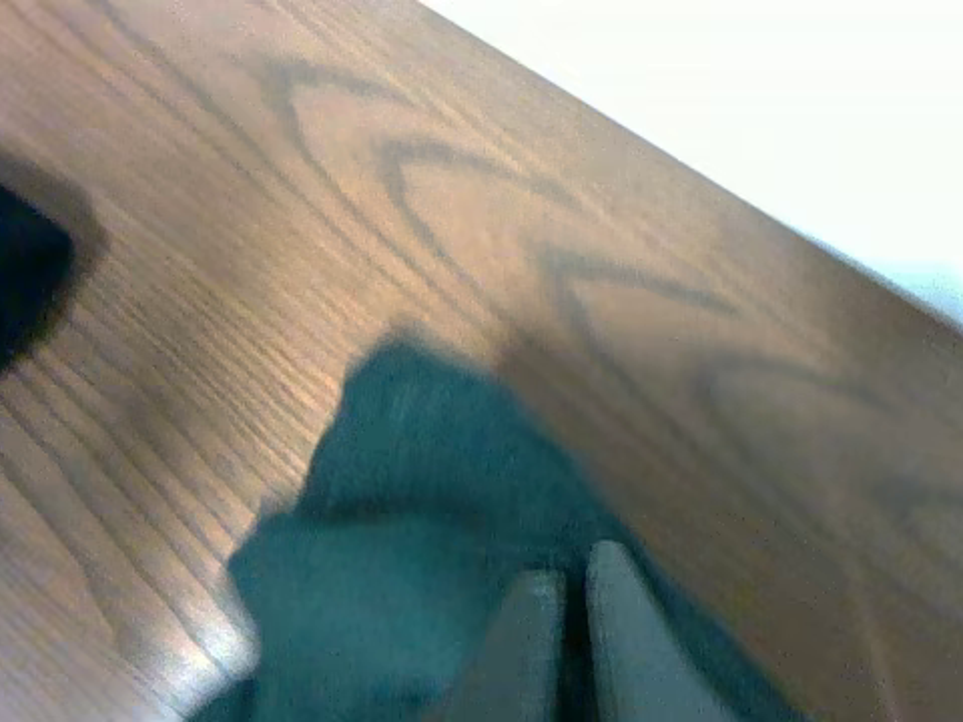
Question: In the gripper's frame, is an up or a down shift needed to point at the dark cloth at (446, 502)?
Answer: You'd move down.

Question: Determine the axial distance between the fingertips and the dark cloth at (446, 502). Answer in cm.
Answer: 16.4cm or so.

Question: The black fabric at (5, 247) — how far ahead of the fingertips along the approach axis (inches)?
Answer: Approx. 8.0in.

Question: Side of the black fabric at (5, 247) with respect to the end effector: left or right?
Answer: Left.

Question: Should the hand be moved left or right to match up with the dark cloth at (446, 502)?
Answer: left

